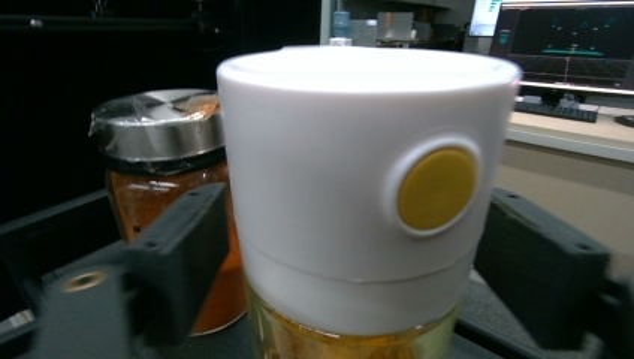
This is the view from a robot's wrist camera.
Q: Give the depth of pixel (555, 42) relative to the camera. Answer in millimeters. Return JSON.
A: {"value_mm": 1544}
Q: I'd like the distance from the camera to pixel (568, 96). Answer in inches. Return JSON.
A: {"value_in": 62.3}
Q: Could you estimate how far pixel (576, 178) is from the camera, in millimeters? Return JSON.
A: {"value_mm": 1216}
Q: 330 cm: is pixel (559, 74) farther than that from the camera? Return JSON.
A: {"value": false}
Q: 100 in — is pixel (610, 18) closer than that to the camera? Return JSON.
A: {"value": true}
